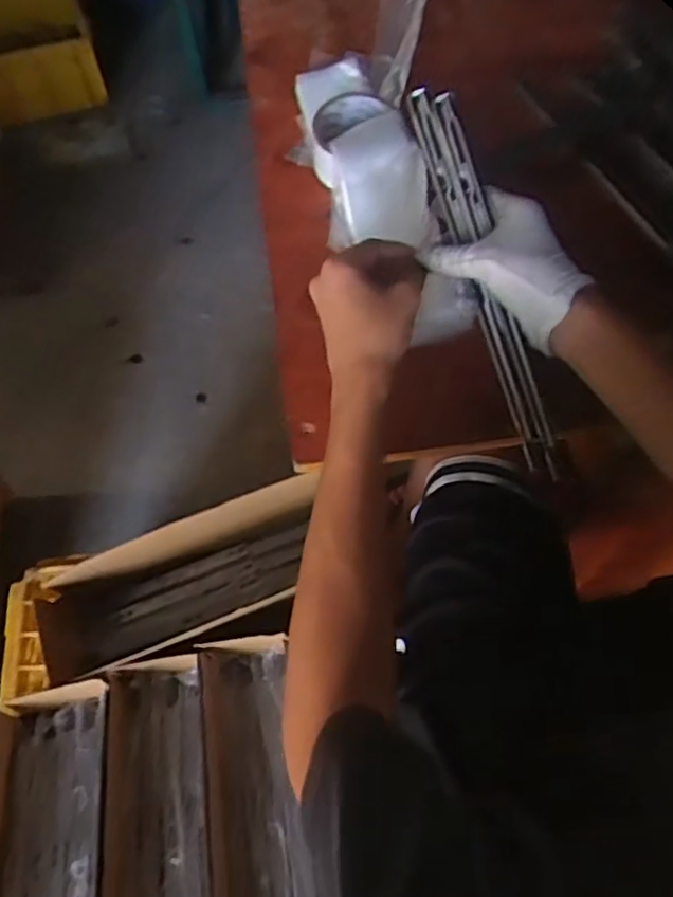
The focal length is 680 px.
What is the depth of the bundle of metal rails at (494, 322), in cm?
51.5
